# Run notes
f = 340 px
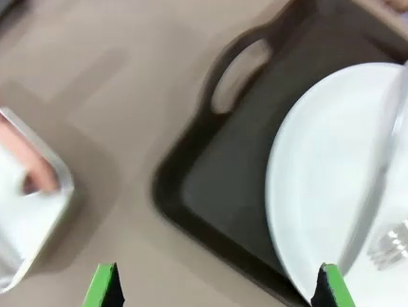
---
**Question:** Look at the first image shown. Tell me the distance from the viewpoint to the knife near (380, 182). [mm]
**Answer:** 295

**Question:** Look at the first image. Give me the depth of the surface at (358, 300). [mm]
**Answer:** 263

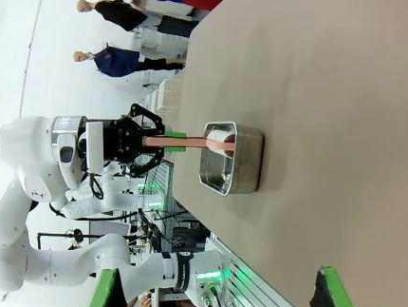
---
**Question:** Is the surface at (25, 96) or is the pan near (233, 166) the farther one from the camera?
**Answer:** surface at (25, 96)

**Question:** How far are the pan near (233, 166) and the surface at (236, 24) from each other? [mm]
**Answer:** 397

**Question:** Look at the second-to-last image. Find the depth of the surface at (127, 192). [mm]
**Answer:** 298

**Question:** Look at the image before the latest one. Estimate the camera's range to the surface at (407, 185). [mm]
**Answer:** 290

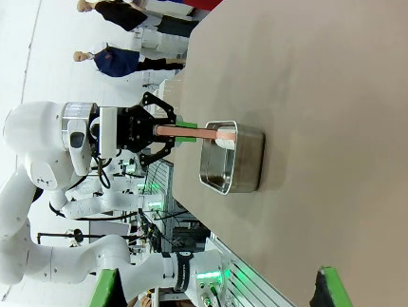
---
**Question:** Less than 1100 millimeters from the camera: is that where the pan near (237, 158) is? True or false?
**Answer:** true

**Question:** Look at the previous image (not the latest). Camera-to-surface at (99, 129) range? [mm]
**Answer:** 520

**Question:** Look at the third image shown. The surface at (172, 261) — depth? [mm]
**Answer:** 1012

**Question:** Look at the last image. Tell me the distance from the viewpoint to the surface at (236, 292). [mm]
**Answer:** 954

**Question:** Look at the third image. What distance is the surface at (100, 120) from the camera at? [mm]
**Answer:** 529

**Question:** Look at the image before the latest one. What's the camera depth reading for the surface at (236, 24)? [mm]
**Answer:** 773

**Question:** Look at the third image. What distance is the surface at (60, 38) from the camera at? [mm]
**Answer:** 3769

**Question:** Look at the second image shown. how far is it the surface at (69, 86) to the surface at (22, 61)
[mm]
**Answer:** 689

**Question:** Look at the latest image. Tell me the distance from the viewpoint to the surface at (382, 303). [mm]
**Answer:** 288

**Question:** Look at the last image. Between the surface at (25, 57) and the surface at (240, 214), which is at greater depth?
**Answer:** surface at (25, 57)

